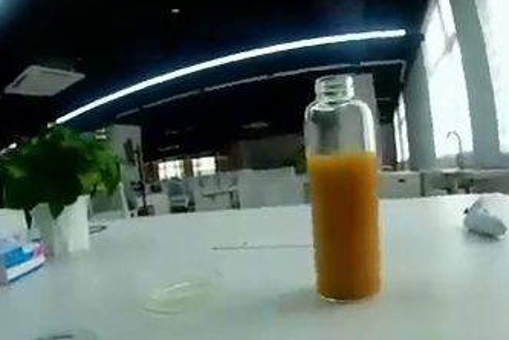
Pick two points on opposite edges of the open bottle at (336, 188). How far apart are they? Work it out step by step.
Real size ≈ 6.3 cm
Edges: (309, 190), (378, 185)
Size in the image = √((378 − 309)² + (190 − 185)²) = 69 px
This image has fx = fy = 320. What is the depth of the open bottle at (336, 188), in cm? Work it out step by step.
Distance from the camera = focal length × real size ÷ size in the image = 320 × 6.3 ÷ 69 = 29.2 cm
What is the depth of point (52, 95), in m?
3.64
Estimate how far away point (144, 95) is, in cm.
473.9
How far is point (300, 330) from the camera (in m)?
0.25
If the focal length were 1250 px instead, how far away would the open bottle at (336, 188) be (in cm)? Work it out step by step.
Distance from the camera = focal length × real size ÷ size in the image = 1250 × 6.3 ÷ 69 = 114.1 cm
